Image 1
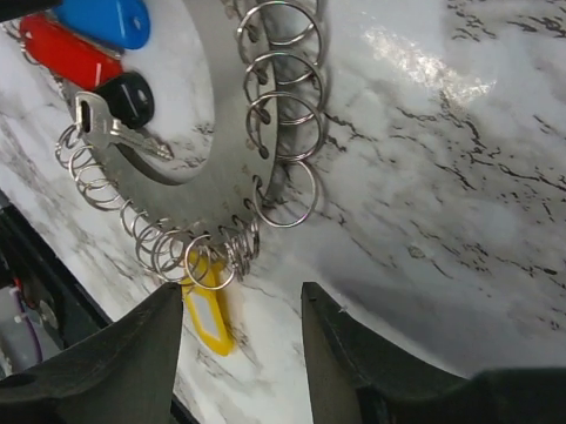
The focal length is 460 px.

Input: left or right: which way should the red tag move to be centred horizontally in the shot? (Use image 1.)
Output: Right.
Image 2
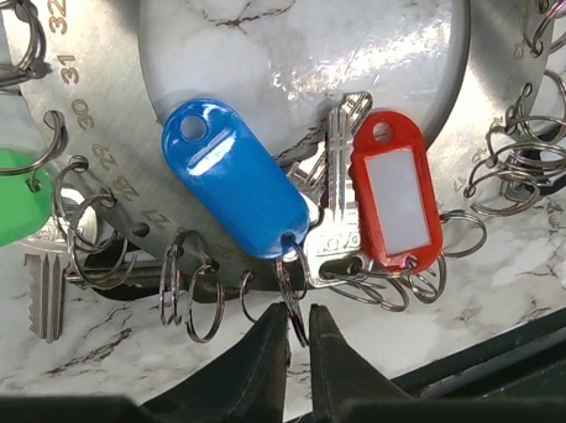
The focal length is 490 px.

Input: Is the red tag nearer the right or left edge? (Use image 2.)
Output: Right.
